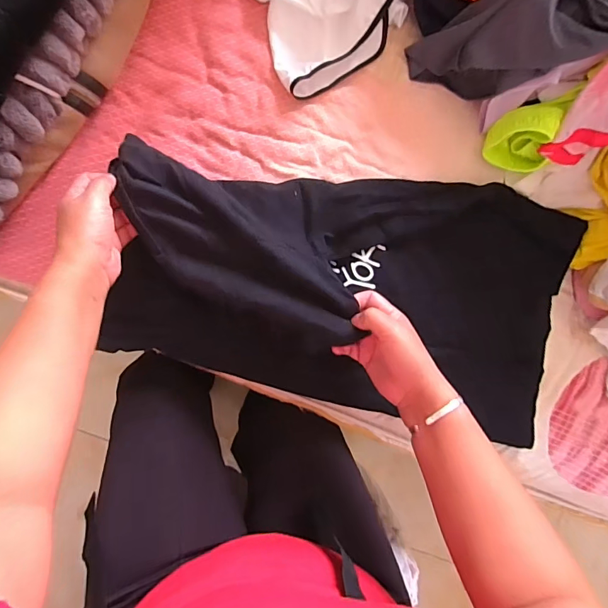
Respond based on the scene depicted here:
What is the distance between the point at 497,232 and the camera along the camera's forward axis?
1.907 feet

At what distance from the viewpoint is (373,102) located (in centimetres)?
52.7

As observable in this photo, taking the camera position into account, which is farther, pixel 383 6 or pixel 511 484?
pixel 383 6

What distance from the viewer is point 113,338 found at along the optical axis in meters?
0.48

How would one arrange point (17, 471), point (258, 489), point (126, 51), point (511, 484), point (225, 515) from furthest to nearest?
point (258, 489)
point (225, 515)
point (126, 51)
point (511, 484)
point (17, 471)

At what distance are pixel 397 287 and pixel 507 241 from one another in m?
0.17

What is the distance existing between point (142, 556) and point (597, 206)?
0.70 metres

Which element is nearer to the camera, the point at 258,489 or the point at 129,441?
the point at 129,441

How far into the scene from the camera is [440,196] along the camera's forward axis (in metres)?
0.53

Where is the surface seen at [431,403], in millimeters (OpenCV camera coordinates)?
(122, 94, 419)

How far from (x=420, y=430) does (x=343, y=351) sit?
12.1 cm

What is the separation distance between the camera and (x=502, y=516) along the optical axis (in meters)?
0.38

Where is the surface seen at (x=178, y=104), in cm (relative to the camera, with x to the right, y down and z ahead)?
(-16.2, -25.7, 49.7)

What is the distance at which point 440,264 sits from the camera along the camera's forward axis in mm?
572

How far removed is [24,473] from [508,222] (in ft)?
1.99

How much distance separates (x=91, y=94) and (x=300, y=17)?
10.98 inches

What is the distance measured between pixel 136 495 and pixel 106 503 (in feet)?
0.14

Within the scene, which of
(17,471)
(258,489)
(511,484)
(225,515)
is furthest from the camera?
(258,489)

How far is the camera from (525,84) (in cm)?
49.6

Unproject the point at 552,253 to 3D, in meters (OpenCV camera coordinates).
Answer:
(0.343, -0.073, 0.596)

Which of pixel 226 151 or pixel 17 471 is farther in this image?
pixel 226 151

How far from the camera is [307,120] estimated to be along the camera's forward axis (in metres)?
0.52

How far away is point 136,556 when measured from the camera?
43.0 centimetres
